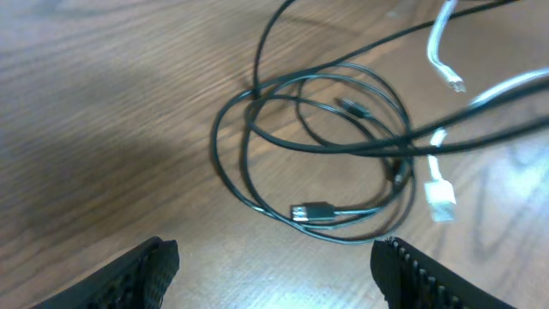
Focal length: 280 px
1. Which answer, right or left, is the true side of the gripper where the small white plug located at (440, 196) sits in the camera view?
right
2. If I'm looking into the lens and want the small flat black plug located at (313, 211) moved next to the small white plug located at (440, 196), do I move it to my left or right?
left
